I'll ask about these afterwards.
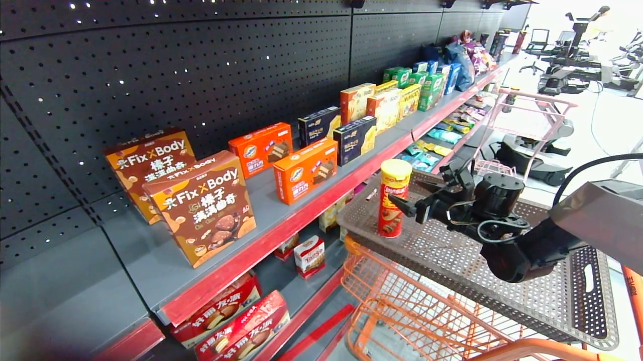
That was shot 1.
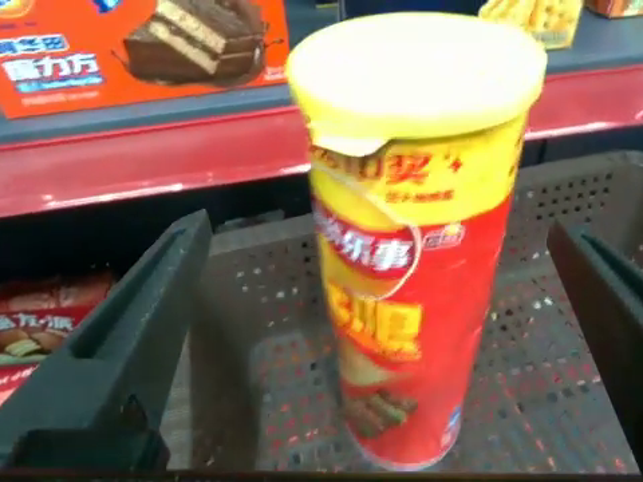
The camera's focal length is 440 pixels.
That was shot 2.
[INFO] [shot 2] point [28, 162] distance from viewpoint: 26.4 cm
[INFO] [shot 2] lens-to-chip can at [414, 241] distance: 13.6 cm
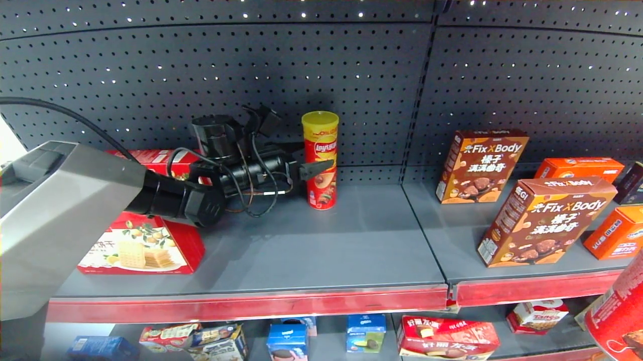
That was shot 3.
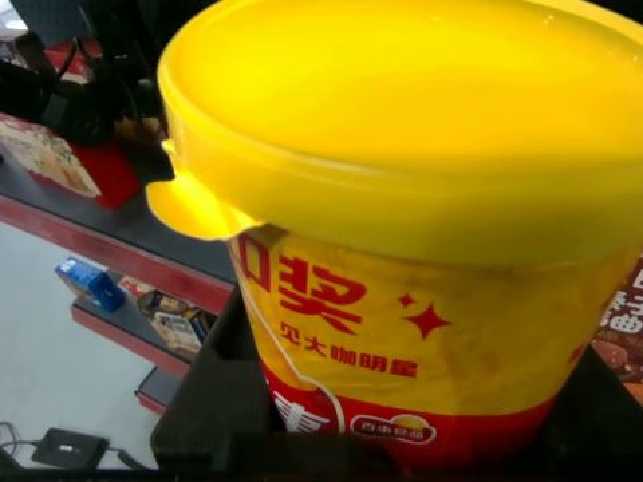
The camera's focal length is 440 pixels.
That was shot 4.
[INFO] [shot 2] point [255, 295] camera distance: 29.5 cm
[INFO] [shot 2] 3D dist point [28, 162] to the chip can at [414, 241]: 24.1 cm
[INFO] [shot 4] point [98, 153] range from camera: 58.9 cm
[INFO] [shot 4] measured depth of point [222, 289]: 50.1 cm
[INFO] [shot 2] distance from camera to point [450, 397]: 20.9 cm
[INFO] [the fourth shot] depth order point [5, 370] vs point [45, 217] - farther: point [5, 370]
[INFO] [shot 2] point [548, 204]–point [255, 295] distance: 22.4 cm
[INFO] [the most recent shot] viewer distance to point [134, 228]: 59.7 cm
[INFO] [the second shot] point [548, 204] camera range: 31.5 cm
